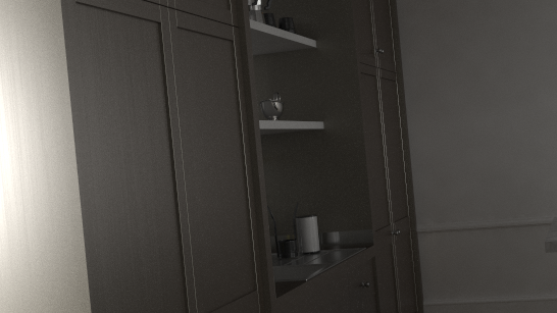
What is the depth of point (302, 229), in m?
3.844
